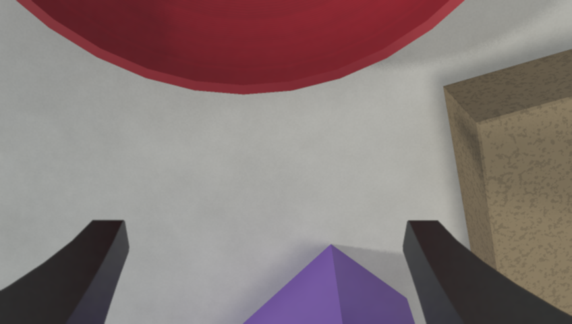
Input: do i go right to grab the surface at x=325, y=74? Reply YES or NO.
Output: YES
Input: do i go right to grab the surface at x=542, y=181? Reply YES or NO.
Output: YES
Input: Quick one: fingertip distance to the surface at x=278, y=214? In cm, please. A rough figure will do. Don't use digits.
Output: twelve centimetres
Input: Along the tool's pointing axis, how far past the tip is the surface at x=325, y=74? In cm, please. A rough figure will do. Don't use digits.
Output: six centimetres
